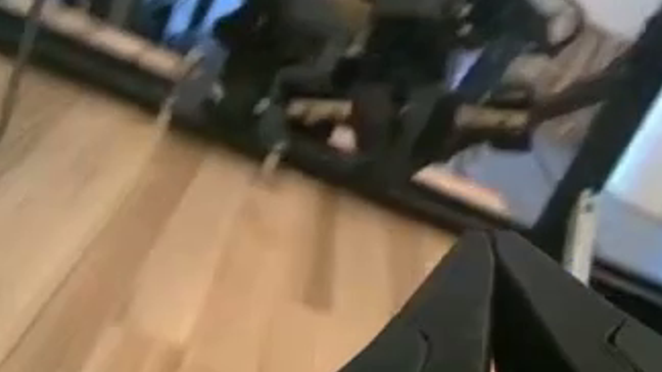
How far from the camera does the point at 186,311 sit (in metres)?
0.44

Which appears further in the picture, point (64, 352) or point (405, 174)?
point (405, 174)

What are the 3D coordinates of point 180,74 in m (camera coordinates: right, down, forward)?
(-0.164, -0.125, 0.767)

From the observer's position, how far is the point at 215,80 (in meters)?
0.68

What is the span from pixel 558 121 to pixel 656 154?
3.80 m

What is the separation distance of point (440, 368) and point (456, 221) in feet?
2.14

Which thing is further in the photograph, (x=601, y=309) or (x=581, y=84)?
(x=581, y=84)

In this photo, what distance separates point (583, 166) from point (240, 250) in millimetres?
366

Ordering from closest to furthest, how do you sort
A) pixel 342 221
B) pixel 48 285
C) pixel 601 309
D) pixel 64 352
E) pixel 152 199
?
1. pixel 601 309
2. pixel 64 352
3. pixel 48 285
4. pixel 152 199
5. pixel 342 221

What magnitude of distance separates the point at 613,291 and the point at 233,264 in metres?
0.45

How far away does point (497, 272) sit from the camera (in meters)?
0.09

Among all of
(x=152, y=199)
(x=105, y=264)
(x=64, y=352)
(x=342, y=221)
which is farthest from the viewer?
(x=342, y=221)

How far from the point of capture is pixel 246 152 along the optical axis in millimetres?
670

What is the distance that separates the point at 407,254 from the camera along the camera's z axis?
2.052 ft

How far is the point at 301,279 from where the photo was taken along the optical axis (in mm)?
517

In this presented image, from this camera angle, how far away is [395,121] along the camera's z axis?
44.3cm

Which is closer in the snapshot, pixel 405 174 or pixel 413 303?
pixel 413 303

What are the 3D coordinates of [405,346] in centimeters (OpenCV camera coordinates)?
(0.8, 1.6, 6.7)

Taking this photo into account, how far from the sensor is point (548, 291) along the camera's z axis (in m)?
0.08

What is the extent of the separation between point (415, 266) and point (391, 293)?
6.8 cm

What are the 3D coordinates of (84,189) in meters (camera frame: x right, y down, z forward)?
(-0.174, 0.001, 0.510)

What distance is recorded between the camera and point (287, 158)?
679 mm

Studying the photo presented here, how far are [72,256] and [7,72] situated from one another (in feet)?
0.85
